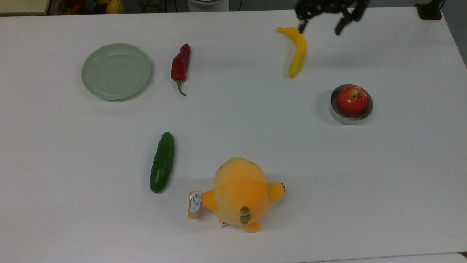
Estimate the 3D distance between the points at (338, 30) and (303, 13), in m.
0.12
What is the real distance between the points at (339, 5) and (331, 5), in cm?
2.3
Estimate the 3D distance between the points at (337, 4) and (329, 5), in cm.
2.4
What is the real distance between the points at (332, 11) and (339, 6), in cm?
1.8
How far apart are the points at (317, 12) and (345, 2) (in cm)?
6.1
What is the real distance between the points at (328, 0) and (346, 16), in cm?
6.7
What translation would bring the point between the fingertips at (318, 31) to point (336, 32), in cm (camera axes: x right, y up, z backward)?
4.3, 0.0, -0.4
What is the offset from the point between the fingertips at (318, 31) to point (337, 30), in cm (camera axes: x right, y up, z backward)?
4.4, 0.5, -0.2
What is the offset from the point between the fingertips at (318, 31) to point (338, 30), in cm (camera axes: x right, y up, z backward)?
4.5, 0.2, 0.1
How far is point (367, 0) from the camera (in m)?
0.68
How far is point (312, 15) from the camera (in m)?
0.70
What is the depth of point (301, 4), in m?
0.68
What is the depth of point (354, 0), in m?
0.68
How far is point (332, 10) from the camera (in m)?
0.69
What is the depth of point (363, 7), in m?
0.70
